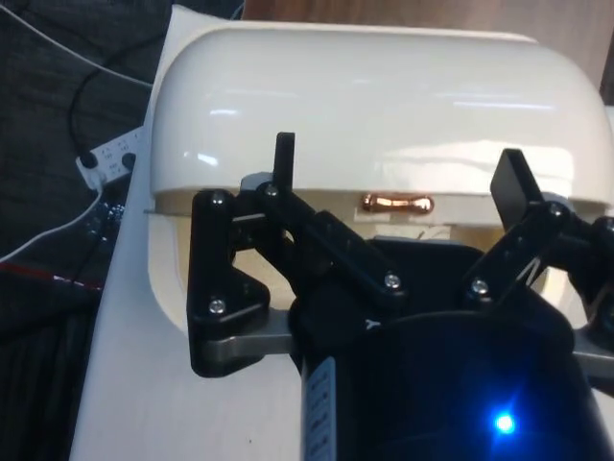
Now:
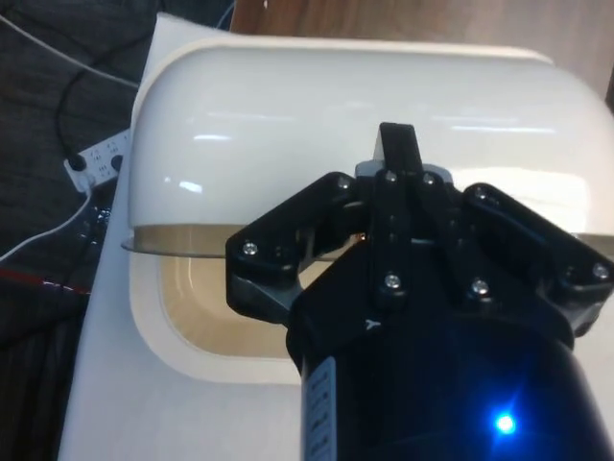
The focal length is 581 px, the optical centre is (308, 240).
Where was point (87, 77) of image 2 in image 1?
[101, 76]
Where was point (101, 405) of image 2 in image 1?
[115, 382]
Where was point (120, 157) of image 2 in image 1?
[131, 155]
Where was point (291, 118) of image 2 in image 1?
[301, 94]
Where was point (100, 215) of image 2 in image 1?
[110, 212]
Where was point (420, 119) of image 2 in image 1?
[423, 96]
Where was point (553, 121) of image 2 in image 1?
[547, 99]
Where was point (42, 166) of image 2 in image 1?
[55, 163]
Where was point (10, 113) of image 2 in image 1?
[24, 112]
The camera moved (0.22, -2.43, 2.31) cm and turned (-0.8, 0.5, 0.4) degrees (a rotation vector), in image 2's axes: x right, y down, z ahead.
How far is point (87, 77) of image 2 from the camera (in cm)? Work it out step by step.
Same point in image 1: (101, 76)
Lens distortion: small
With the camera's turn undone = (101, 76) rotated by (0.8, -0.5, -0.4) degrees = (93, 68)
Parallax in y = 68 − 77 = -9 px, too small to triangulate
Depth by eye ≈ 135.8 cm
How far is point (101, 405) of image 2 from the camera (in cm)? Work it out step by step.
Same point in image 1: (115, 382)
Lens distortion: small
With the camera's turn undone = (115, 382) rotated by (0.8, -0.5, -0.4) degrees = (111, 375)
Parallax in y = 375 − 405 = -30 px
Pixels from centre = 375 − 240 = 135 px
Depth = (focal length × move down − pixels from centre × move ahead) / parallax = (581 × (-2.43) − 135 × 2.31) / (-30) = (-1411.83 − 311.85) / (-30) = -1723.68 / (-30) = 57.5 cm
